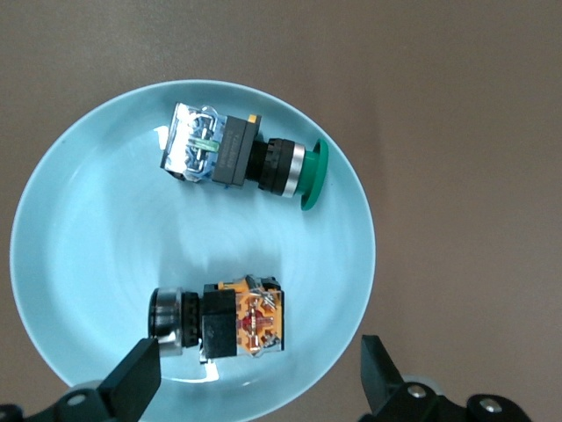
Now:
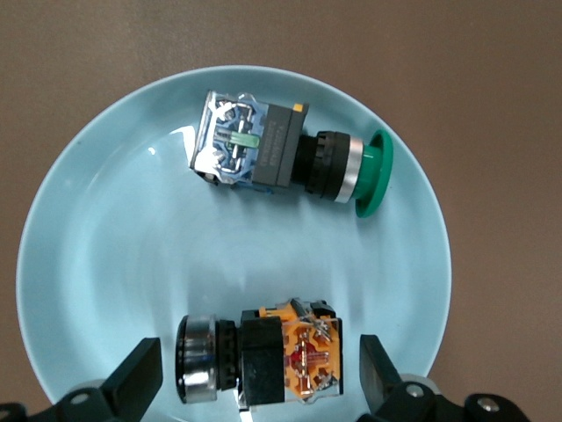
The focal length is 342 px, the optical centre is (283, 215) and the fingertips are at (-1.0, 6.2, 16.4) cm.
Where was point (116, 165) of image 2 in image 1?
[96, 160]
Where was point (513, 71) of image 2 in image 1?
[438, 89]
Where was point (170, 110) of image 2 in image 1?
[143, 114]
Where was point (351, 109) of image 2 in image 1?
[297, 119]
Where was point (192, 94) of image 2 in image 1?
[163, 101]
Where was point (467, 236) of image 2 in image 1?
[394, 225]
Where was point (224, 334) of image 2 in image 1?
[188, 302]
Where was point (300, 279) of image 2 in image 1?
[254, 258]
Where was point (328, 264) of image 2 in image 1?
[278, 246]
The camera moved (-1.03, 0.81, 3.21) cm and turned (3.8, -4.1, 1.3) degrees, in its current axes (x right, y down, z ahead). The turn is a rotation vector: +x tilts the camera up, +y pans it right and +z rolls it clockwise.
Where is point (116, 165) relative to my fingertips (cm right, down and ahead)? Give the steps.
Same point in image 1: (96, 160)
Lens distortion: small
Without the rotation = (96, 160) rotated by (-3.8, 4.1, -1.3) degrees = (127, 188)
Disparity in y = 188 - 165 = 23 px
Pixels from centre = 188 - 215 = -27 px
Depth = (focal length × move down - pixels from centre × move ahead) / disparity = (342 × 0.81 - (-27) × 3.21) / 23 = (277.02 - (-86.67)) / 23 = 363.69 / 23 = 15.8 cm
Right of the camera = (x - centre x) × depth / focal length = (116 - 283) × 15.8 / 342 = -7.7 cm
Down from the camera = (y - centre y) × depth / focal length = (165 - 215) × 15.8 / 342 = -2.3 cm
From the fingertips = (right, down, depth) - fingertips = (-7.7, -2.3, 15.8) - (-1.0, 6.2, 16.4) = (-6.7, -8.5, -0.6) cm
If I closed now, would that point be between the fingertips? no
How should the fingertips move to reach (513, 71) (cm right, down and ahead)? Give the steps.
Same point in image 1: (438, 89)
Lens distortion: small
Without the rotation = (438, 89) rotated by (-3.8, 4.1, -1.3) degrees = (462, 106)
Disparity in x = 462 - 513 = -51 px
Pixels from centre = 462 - 283 = 179 px
Depth = (focal length × move right - pixels from centre × move ahead) / disparity = (342 × (-1.03) - 179 × 3.21) / (-51) = (-352.26 - 574.59) / (-51) = -926.85 / (-51) = 18.2 cm
Right of the camera ≈ 12.4 cm
Down from the camera ≈ -7.7 cm
From the fingertips = (right, down, depth) - fingertips = (12.4, -7.7, 18.2) - (-1.0, 6.2, 16.4) = (13.4, -13.9, 1.8) cm
If I closed now, would that point be between the fingertips? no
